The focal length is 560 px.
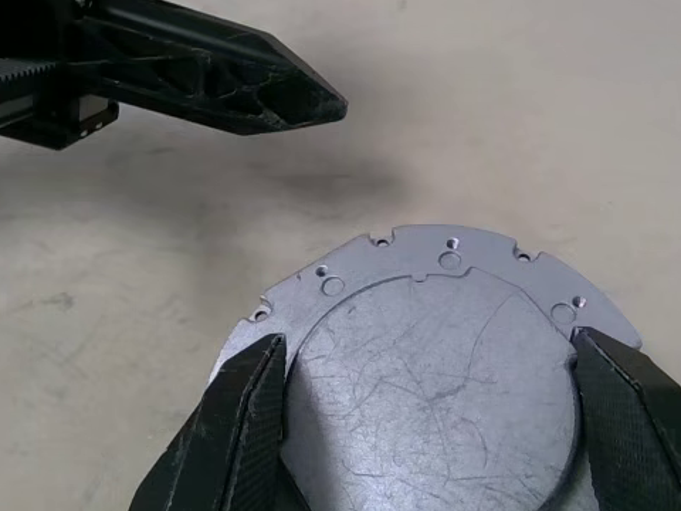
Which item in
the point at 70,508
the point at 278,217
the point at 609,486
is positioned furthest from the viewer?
the point at 278,217

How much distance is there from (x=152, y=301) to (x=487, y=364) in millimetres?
107

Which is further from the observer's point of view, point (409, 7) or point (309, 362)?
point (409, 7)

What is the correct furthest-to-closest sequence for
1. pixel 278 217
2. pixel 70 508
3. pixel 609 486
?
pixel 278 217, pixel 70 508, pixel 609 486

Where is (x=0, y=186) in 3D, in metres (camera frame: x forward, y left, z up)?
(0.211, 0.125, 0.025)

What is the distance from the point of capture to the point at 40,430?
14.4 cm

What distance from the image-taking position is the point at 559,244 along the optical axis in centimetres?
15.8

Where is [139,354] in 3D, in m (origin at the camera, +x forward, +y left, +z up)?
(0.156, 0.055, -0.027)

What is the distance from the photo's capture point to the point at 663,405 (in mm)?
75

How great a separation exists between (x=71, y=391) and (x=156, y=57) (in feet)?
0.296

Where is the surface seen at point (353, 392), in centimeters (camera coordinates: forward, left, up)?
(10.0, -0.2, -2.5)

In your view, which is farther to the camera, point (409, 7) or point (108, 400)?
point (409, 7)

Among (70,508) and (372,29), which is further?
(372,29)

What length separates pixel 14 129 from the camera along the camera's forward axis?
14.9 cm

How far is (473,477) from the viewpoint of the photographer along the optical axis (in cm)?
8.9

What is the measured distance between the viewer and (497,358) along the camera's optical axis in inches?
3.94

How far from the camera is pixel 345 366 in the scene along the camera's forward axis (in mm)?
103

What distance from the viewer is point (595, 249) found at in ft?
0.510

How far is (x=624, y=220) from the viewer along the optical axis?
0.160 m

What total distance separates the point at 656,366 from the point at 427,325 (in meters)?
0.039

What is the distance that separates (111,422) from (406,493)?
0.289 ft

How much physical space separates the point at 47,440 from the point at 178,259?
0.204 feet

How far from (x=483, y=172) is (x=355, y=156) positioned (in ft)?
0.145
